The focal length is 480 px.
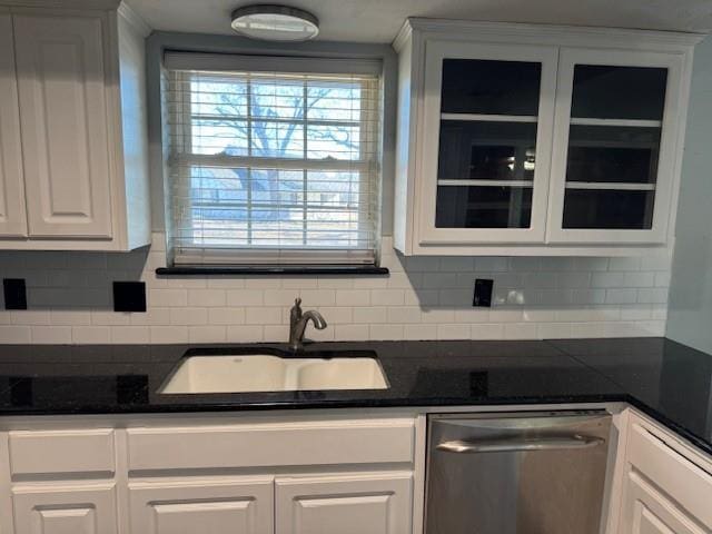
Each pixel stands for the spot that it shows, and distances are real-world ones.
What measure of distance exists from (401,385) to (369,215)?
0.80 m

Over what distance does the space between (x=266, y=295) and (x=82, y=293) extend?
0.74 metres

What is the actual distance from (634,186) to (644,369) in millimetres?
692

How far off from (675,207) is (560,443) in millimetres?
1024

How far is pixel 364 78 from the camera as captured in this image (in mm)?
2020

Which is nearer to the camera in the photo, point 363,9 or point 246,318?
point 363,9

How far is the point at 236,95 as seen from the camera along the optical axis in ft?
6.45

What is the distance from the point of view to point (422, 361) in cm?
186

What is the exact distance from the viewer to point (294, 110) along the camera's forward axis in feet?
6.56

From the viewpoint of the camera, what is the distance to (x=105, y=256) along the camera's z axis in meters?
1.94

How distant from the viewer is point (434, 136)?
1717 millimetres

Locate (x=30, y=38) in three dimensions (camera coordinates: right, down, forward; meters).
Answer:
(-1.05, -0.74, 1.55)

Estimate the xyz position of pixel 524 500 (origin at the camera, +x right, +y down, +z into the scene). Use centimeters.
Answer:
(54, 75, 155)

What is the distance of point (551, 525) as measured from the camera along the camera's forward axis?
1581mm

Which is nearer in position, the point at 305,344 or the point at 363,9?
the point at 363,9

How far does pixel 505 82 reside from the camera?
1.73 m

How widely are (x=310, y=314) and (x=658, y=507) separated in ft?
4.19

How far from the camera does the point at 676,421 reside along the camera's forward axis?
1362 mm

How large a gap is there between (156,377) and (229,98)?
113cm

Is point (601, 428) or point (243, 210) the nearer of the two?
point (601, 428)

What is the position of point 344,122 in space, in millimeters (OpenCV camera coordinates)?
(-49, -609, 2031)
